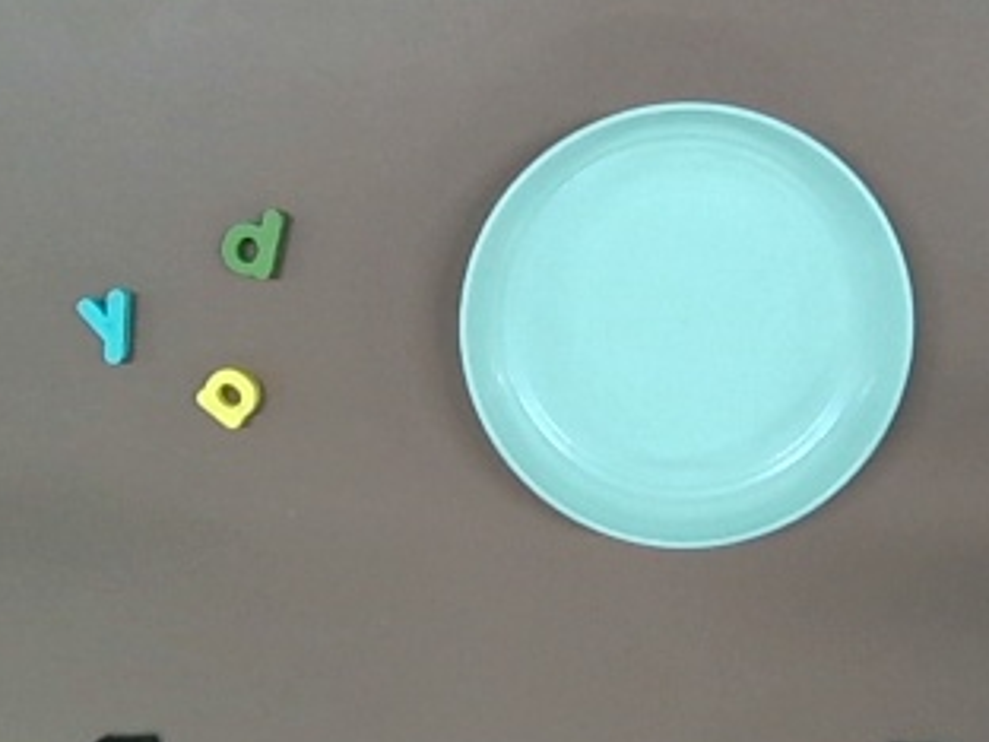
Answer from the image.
depth from camera for the green plate
=> 55.7 cm
Could you tell me the width of the green plate?
=> 19.8 cm
